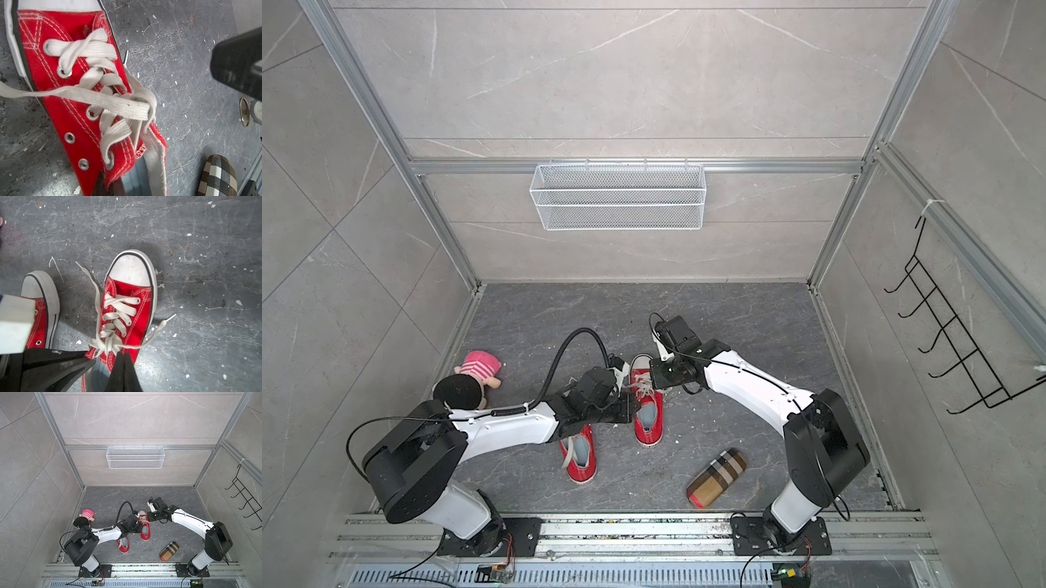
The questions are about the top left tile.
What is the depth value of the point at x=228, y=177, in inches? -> ~10 inches
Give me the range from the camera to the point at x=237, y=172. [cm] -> ~37 centimetres
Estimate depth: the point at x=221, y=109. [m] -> ~0.35 metres
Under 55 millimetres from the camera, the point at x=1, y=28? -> no
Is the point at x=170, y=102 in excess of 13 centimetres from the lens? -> yes
